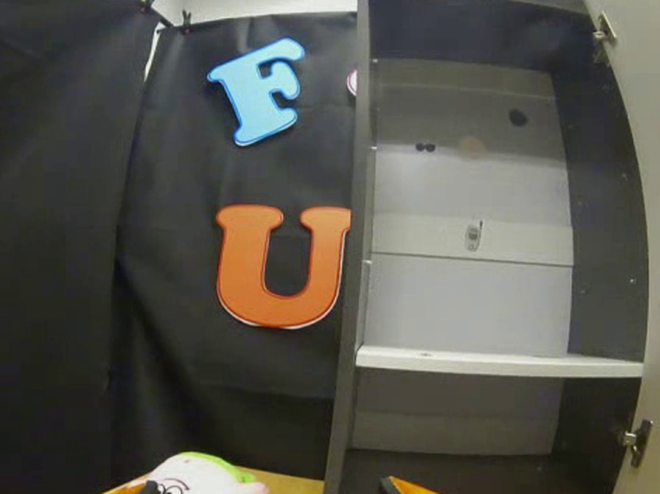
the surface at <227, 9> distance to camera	149.7 cm
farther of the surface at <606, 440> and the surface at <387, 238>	the surface at <387, 238>
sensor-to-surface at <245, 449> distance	87.9 cm
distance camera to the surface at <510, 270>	71.5 cm
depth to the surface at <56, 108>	81.2 cm
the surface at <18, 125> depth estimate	73.5 cm
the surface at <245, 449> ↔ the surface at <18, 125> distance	94.3 cm
